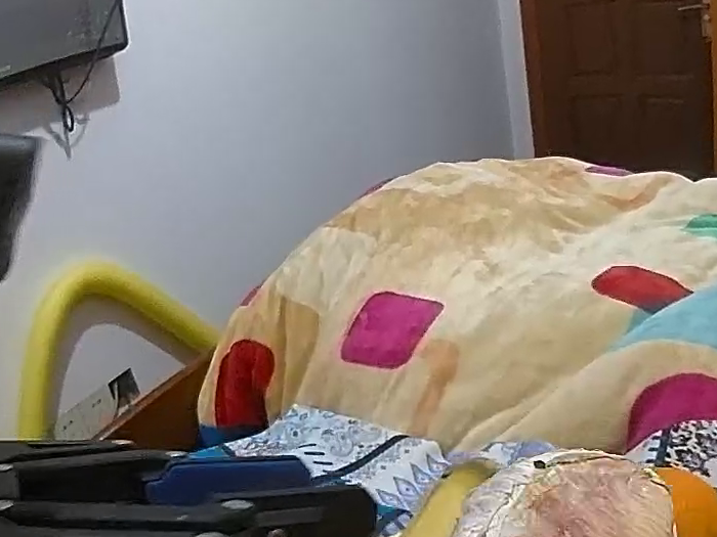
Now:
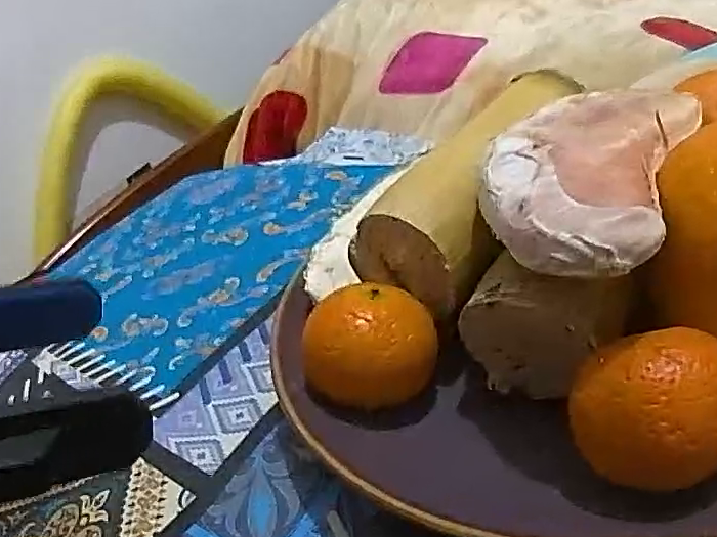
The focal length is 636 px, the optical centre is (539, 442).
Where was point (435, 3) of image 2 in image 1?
[393, 255]
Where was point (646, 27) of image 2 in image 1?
[598, 285]
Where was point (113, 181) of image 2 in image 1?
[95, 384]
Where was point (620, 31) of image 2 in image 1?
[571, 293]
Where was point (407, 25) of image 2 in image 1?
[366, 279]
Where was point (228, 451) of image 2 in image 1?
out of view
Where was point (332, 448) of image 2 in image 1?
out of view
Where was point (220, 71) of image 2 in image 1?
[198, 278]
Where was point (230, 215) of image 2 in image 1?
out of view
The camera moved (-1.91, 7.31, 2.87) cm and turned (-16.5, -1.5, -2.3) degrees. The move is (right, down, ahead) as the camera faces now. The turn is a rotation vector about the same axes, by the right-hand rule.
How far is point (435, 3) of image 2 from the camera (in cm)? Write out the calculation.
Same point in image 1: (393, 255)
Lens distortion: too large to triangulate
Estimated depth ~ 52.9 cm
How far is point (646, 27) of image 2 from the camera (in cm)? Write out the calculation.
Same point in image 1: (598, 285)
Lens distortion: too large to triangulate
Estimated depth ~ 45.7 cm
